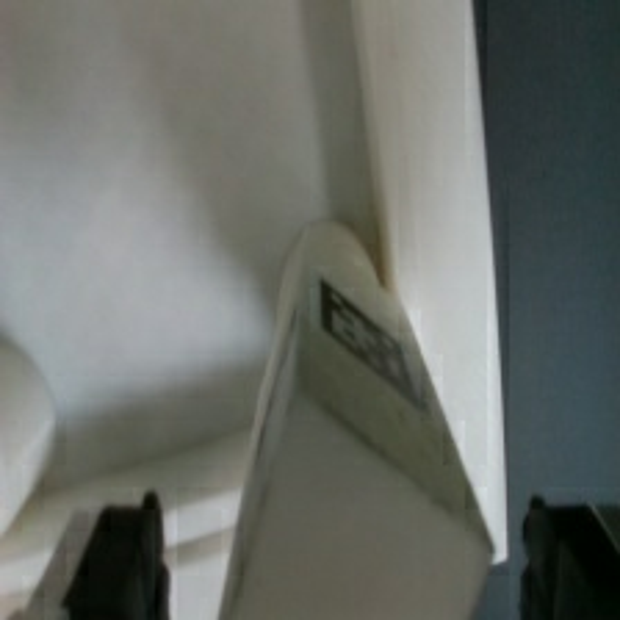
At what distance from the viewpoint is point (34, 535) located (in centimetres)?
13.9

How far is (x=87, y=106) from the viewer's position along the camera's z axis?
13.5cm

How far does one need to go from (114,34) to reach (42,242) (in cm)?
4.5

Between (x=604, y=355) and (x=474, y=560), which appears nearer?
(x=474, y=560)

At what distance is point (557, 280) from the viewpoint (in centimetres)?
14.9

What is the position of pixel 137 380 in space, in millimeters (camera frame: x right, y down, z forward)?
(-60, 14, 149)

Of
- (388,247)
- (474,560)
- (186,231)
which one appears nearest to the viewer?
(474,560)

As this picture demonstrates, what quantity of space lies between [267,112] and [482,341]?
0.244 ft

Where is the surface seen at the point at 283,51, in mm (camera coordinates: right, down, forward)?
(-9, -43, 133)

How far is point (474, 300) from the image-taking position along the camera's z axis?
121mm

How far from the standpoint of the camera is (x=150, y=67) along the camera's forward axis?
0.133 meters

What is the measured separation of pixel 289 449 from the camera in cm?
6.0

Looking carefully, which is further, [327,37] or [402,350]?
[327,37]

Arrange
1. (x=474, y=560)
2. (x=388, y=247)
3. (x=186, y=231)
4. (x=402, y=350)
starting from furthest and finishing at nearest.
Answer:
1. (x=186, y=231)
2. (x=388, y=247)
3. (x=402, y=350)
4. (x=474, y=560)

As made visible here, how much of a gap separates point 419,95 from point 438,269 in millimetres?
27

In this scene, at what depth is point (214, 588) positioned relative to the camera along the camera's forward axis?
0.135 meters

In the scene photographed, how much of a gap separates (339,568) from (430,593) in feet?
0.044

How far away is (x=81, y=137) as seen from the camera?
0.446 feet

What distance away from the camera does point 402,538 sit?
62 mm

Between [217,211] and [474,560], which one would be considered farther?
[217,211]

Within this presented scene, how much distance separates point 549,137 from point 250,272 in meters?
0.100

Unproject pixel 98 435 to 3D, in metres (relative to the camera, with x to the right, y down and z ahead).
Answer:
(-0.075, 0.025, 0.152)

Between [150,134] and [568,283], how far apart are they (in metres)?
0.140
